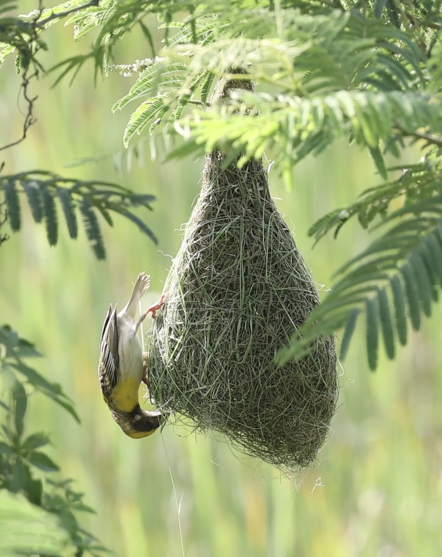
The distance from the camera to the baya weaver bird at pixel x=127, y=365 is 34.9 in.
